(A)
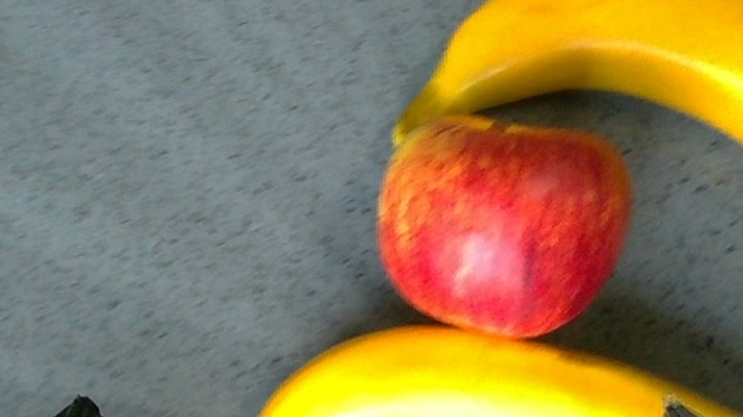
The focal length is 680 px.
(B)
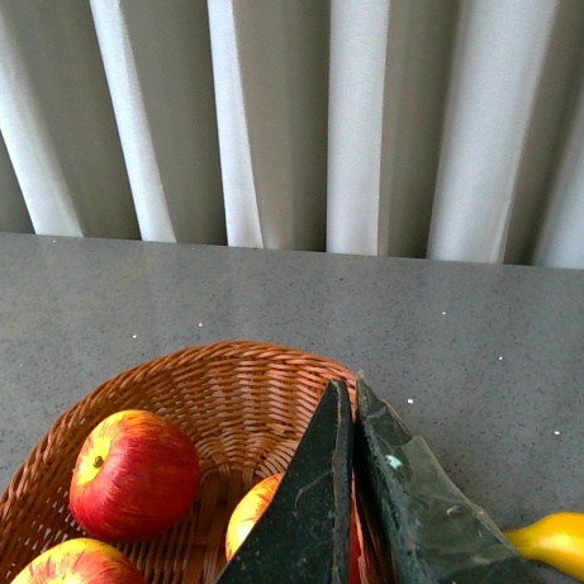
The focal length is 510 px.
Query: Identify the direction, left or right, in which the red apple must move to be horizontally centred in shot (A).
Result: left
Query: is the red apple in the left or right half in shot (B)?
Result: left
